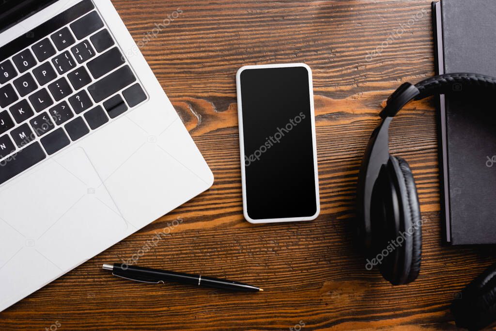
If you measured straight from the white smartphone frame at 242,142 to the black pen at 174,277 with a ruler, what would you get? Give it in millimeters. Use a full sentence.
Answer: The Euclidean distance from the white smartphone frame at 242,142 to the black pen at 174,277 measures 137 millimeters.
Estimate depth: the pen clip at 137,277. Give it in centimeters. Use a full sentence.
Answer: The pen clip at 137,277 lies at roughly 40.6 centimeters from the camera.
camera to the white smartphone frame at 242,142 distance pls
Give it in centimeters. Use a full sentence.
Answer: The camera is separated from the white smartphone frame at 242,142 by 41.2 centimeters.
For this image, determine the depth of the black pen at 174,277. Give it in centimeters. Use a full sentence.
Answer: Looking through the camera, the black pen at 174,277 is about 40.7 centimeters away.
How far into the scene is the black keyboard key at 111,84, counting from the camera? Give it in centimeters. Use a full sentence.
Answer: The black keyboard key at 111,84 has a depth from the camera of 38.9 centimeters.
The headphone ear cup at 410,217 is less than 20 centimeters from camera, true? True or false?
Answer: false
